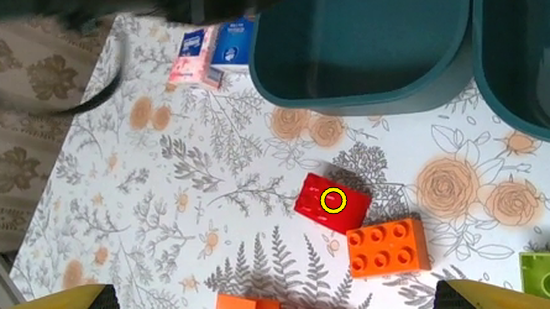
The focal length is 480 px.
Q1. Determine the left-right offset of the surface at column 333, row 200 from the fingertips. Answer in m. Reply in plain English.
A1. For the surface at column 333, row 200: 0.04 m right.

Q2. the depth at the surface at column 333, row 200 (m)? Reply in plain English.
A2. Looks like 0.34 m.

